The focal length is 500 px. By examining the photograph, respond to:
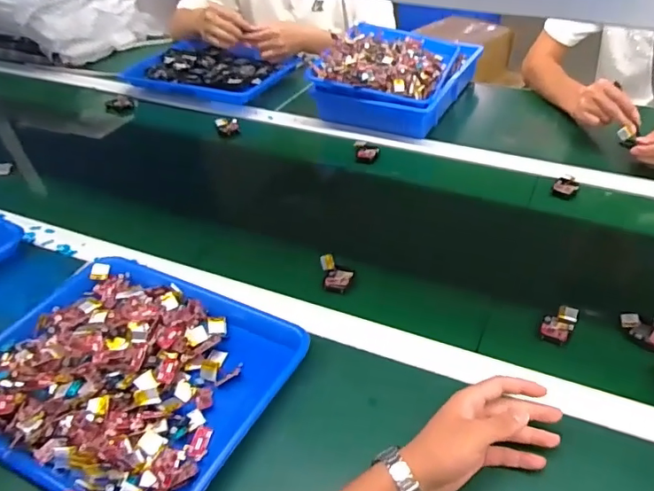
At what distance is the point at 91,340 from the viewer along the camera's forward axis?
590mm

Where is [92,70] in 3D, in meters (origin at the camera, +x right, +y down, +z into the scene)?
(-0.537, -0.408, 1.307)

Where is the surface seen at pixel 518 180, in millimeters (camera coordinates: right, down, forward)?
(318, -106, 788)

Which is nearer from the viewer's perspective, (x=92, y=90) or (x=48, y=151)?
(x=92, y=90)

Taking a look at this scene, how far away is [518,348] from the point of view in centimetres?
54.4

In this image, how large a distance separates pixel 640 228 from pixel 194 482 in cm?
107.6

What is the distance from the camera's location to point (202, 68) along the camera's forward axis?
113.8 cm

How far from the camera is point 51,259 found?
2.485ft

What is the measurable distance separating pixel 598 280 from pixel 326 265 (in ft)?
2.78

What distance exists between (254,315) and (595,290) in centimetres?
94.3

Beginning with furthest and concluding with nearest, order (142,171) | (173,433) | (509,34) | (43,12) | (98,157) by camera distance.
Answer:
(509,34) → (142,171) → (98,157) → (43,12) → (173,433)

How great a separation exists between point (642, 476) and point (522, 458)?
104 millimetres

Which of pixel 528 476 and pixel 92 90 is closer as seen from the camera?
pixel 528 476

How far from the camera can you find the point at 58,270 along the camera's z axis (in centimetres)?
74.5

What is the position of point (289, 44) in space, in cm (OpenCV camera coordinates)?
(-6.9, -41.7, 109.4)

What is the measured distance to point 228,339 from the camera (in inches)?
23.47

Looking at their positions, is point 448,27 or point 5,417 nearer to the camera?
point 5,417

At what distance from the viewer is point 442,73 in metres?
0.93

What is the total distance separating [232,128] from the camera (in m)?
0.96

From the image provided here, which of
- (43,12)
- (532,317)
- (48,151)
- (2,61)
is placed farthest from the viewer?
(48,151)

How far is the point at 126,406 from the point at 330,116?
62.4cm

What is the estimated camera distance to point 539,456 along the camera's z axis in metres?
0.43
